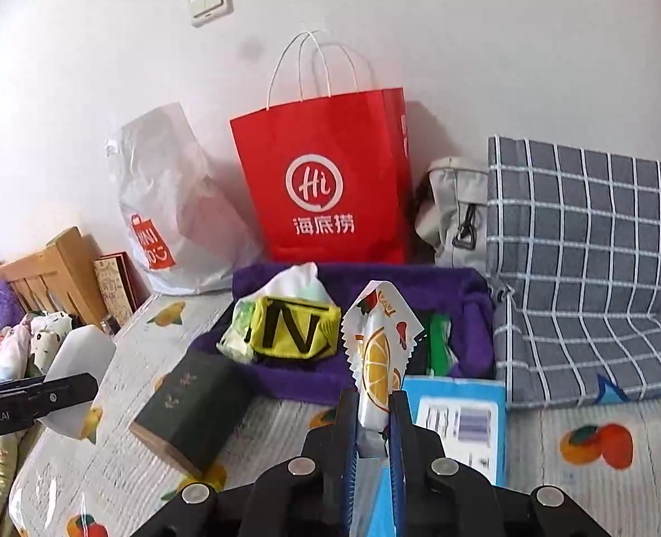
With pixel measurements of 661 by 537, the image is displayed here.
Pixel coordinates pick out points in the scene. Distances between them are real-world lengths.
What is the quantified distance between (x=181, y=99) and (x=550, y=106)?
661 mm

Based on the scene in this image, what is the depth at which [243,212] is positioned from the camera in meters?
0.645

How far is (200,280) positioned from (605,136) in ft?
2.349

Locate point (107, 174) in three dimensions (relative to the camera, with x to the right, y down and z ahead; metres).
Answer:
(-0.592, -0.265, 0.744)

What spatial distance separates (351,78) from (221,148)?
0.280m

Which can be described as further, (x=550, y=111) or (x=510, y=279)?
(x=550, y=111)

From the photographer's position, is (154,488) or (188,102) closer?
(154,488)

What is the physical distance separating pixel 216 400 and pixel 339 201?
11.98 inches

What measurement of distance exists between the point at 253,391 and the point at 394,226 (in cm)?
28.7

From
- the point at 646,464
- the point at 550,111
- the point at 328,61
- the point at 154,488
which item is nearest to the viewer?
the point at 646,464

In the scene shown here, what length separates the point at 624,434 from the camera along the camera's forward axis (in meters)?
0.208

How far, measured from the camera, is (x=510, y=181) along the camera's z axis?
345mm

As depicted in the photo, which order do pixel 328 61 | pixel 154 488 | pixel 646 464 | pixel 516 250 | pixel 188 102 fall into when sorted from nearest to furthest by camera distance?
pixel 646 464, pixel 154 488, pixel 516 250, pixel 328 61, pixel 188 102

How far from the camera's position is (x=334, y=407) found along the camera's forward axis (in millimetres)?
332

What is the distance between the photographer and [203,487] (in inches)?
2.63

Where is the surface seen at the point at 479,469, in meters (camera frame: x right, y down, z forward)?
(0.101, 0.137, 0.189)

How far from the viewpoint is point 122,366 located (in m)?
0.461

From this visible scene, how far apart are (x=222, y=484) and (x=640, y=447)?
41.7 cm

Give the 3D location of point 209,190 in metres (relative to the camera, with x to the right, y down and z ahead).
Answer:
(-0.202, -0.133, 0.536)

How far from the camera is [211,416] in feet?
0.977

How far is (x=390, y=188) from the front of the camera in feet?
1.461

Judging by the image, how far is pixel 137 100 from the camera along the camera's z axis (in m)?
0.610
